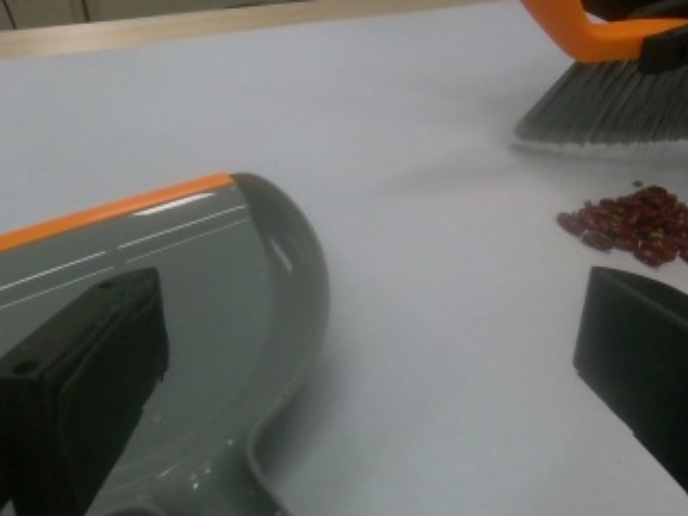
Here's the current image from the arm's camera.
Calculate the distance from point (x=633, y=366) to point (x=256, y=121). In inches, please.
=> 10.6
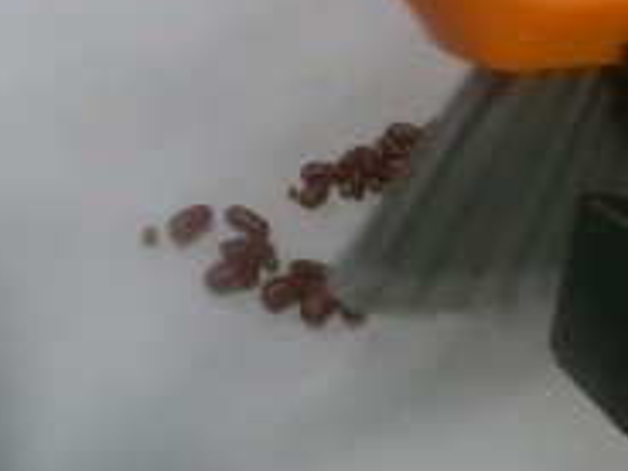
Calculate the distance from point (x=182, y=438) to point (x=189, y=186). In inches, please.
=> 3.6
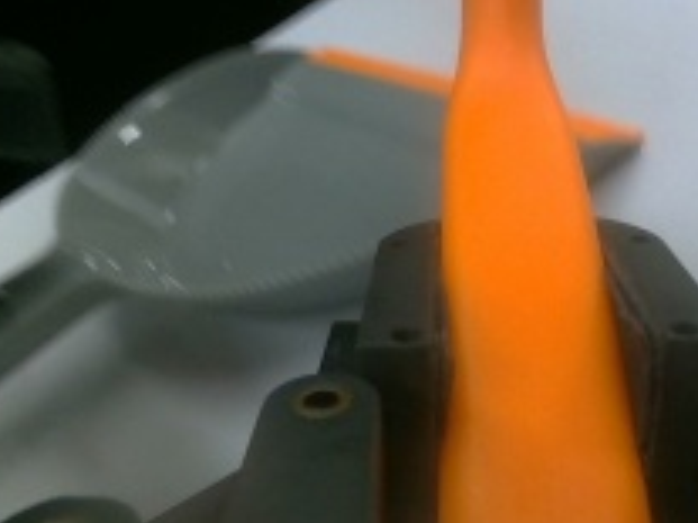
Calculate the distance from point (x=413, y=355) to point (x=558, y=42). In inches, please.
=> 9.8
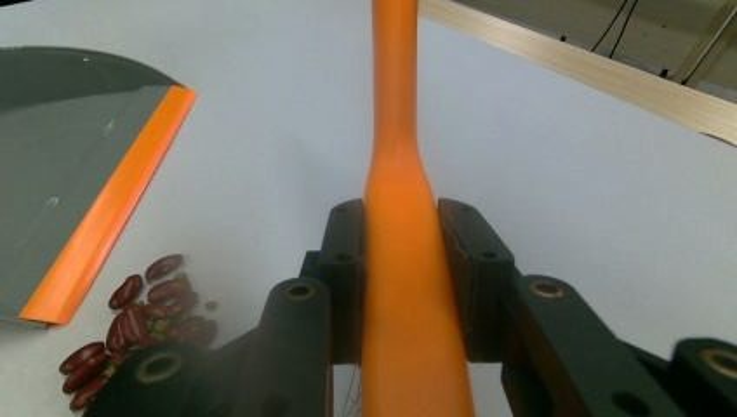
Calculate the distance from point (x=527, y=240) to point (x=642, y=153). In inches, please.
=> 4.4
